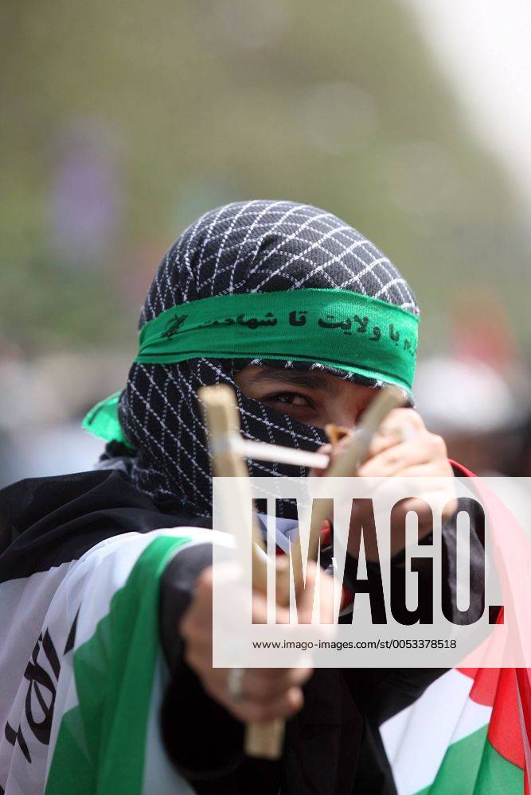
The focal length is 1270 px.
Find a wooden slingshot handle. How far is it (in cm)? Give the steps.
Location: (236, 467)
Endpoints: (259, 754), (284, 448)
Size in pixels = sqrt((284 - 259)**2 + (754 - 448)**2) = 307 px
Physical size ~ 15.0 cm
Distance from the camera = focal length * physical size / size in pixels = 1270 * 15.0 / 307 = 62.1 cm
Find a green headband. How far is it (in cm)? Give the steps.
Location: (279, 337)
Endpoints: (138, 351), (418, 323)
Size in pixels = sqrt((418 - 138)**2 + (351 - 323)**2) = 281 px
Physical size ~ 20.3 cm
Distance from the camera = focal length * physical size / size in pixels = 1270 * 20.3 / 281 = 91.7 cm
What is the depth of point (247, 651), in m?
0.616
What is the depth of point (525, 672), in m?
0.881
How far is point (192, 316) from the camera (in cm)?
94.0
